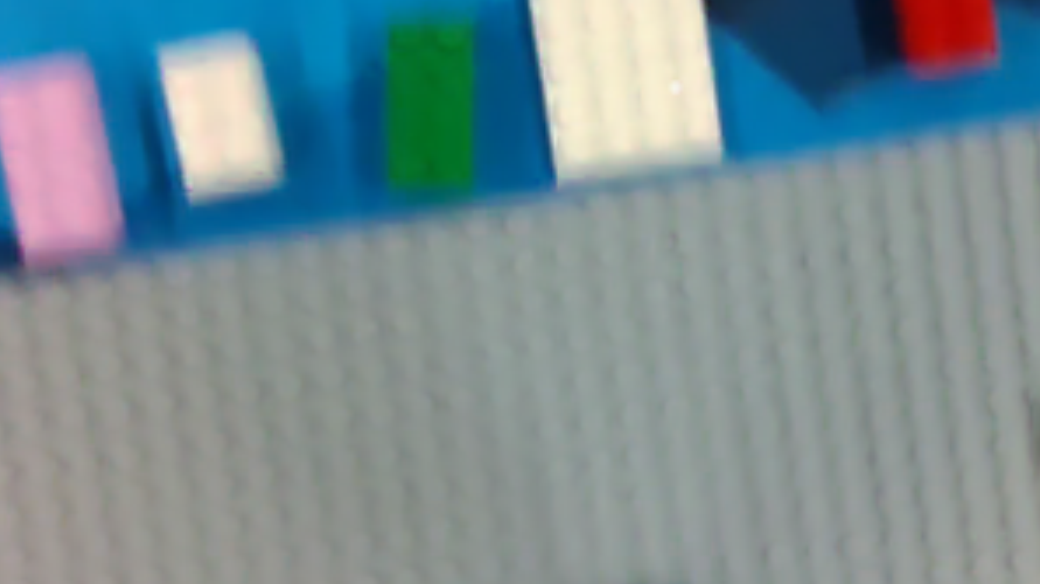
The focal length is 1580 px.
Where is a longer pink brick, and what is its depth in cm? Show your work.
Pixel: (47, 103)
Edge pixels: (36, 61), (76, 256)
Size in pixels = √((76 − 36)² + (256 − 61)²) = 199 px
True size ≈ 3.6 cm
Depth = focal length × true size / size in pixels = 1580 × 3.6 / 199 = 28.6 cm
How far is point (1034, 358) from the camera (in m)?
0.31
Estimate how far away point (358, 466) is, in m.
0.30
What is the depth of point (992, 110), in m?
0.30
